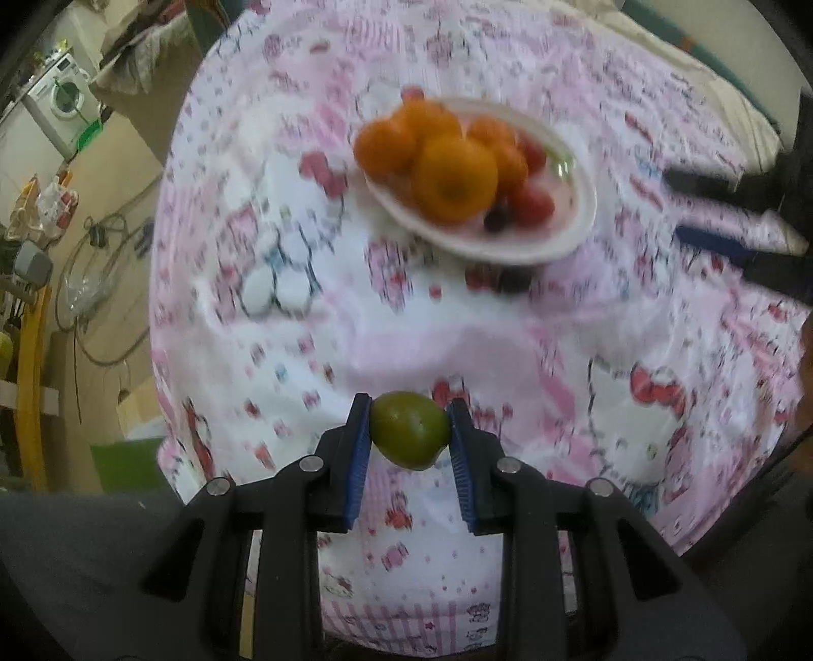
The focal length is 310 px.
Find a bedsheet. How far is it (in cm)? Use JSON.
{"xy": [639, 368], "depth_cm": 19.3}
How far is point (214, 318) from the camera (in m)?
0.173
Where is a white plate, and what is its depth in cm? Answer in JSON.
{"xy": [514, 246], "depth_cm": 21.0}
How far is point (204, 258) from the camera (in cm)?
18.9
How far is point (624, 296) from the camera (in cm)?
20.8
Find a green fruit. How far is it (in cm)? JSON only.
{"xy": [410, 430], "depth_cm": 10.1}
